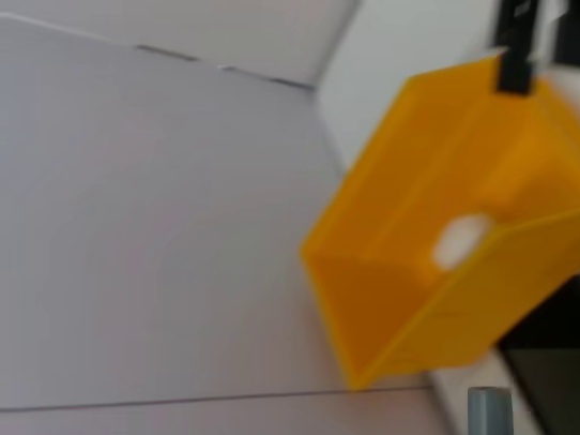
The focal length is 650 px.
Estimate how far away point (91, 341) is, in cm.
46.1
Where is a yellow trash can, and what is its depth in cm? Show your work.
Location: (457, 149)
Opposite edges: (324, 320), (572, 111)
Span in the image = √((572 − 324)² + (320 − 111)²) = 324 px
Actual span ≈ 23.5 cm
Distance = focal length × actual span / span in the image = 650 × 23.5 / 324 = 47.1 cm
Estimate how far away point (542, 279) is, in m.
0.446
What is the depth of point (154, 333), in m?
0.488
